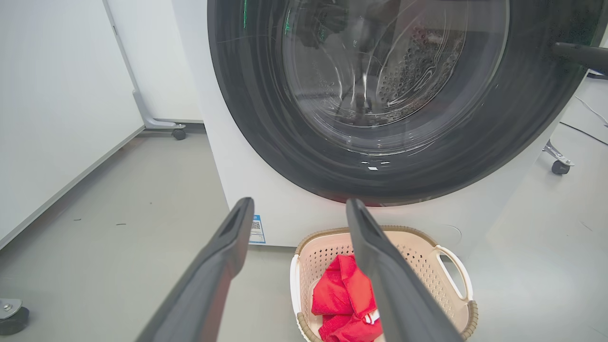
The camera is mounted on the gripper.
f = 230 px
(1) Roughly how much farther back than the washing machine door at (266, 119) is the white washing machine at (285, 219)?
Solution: 15.2 cm
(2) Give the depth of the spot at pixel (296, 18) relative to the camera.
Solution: 30.5 cm
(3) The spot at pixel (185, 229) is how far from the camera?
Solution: 64.2 cm
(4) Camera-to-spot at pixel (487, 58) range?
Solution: 30.0 cm
